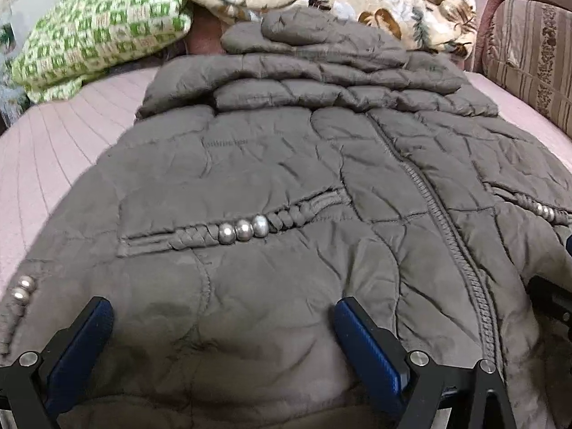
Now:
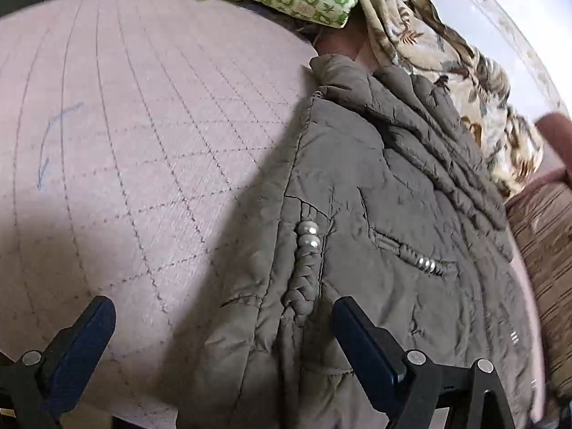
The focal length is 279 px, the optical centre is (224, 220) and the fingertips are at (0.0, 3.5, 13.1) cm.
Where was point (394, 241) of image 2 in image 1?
[161, 234]
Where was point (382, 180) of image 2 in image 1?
[167, 166]
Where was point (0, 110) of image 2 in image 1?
out of view
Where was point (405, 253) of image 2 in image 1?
[180, 239]
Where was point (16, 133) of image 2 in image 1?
out of view
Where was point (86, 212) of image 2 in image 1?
out of view
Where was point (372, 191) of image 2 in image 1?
[136, 194]
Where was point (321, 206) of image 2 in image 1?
[44, 254]
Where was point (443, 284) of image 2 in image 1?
[300, 239]
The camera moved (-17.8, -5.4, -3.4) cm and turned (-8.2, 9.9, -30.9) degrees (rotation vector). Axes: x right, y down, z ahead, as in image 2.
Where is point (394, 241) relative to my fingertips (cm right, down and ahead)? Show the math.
In image 1: (161, 234)
Lens distortion: too large to triangulate
Depth ≈ 17.7 cm
Right of the camera ≈ 12.4 cm
Down from the camera ≈ 1.5 cm
From the fingertips = (right, down, depth) - fingertips = (12.4, 1.5, 17.7) - (0.0, 3.5, 13.1) = (12.4, -2.0, 4.6) cm
Would closing now pinch that exact spot? no
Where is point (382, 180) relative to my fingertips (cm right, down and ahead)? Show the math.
In image 1: (167, 166)
Lens distortion: too large to triangulate
Depth ≈ 21.5 cm
Right of the camera ≈ 13.9 cm
Down from the camera ≈ -3.5 cm
From the fingertips = (right, down, depth) - fingertips = (13.9, -3.5, 21.5) - (0.0, 3.5, 13.1) = (13.9, -7.0, 8.4) cm
Would closing now pinch that exact spot? no
